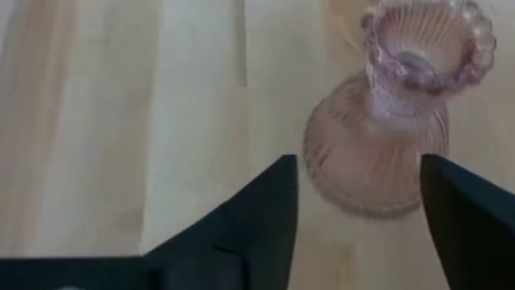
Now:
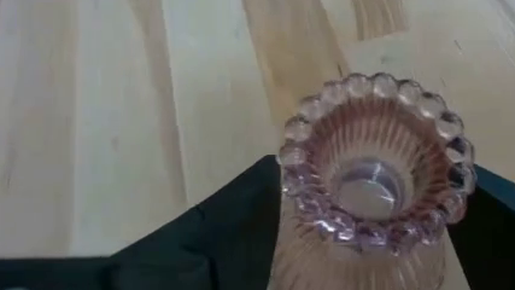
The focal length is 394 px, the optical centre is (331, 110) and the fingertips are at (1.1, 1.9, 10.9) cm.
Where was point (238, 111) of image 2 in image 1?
[297, 30]
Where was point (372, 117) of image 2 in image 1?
[425, 17]
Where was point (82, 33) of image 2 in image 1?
out of view
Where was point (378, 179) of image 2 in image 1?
[423, 59]
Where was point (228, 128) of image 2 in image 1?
[288, 40]
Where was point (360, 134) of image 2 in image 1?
[414, 30]
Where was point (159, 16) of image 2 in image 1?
out of view
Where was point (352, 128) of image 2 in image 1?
[410, 24]
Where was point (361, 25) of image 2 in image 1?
out of view
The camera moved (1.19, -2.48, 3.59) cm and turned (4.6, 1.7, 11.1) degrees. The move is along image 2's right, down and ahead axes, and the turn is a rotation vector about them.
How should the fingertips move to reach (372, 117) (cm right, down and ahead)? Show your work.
Match in image 1: (425, 17)
Lens distortion: small
Corrected for the turn = (425, 17) rotated by (-4.6, -1.7, -11.1) degrees = (395, 35)
Shift in y = 35 - 117 = -82 px
Pixels from centre = 35 - 110 = -75 px
Depth = (focal length × move down - pixels from centre × move ahead) / shift = (394 × (-2.48) - (-75) × 3.59) / (-82) = (-977.12 - (-269.25)) / (-82) = -707.87 / (-82) = 8.6 cm
Right of the camera = (x - centre x) × depth / focal length = (372 - 331) × 8.6 / 394 = 0.9 cm
Down from the camera = (y - centre y) × depth / focal length = (117 - 110) × 8.6 / 394 = 0.2 cm
Offset = (right, down, depth) - fingertips = (0.9, 0.2, 8.6) - (1.1, 1.9, 10.9) = (-0.2, -1.7, -2.3) cm
Is that point where the fingertips would close? no
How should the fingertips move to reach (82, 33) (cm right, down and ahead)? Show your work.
Match in image 1: out of view, so can't triangulate
Estimated depth ≈ 21.0 cm
Right of the camera = (x - centre x) × depth / focal length = (82 - 331) × 21.0 / 394 = -13.3 cm
Down from the camera = (y - centre y) × depth / focal length = (33 - 110) × 21.0 / 394 = -4.1 cm
Offset = (right, down, depth) - fingertips = (-13.3, -4.1, 21.0) - (1.1, 1.9, 10.9) = (-14.4, -6.0, 10.1) cm
Is that point where the fingertips would close? no
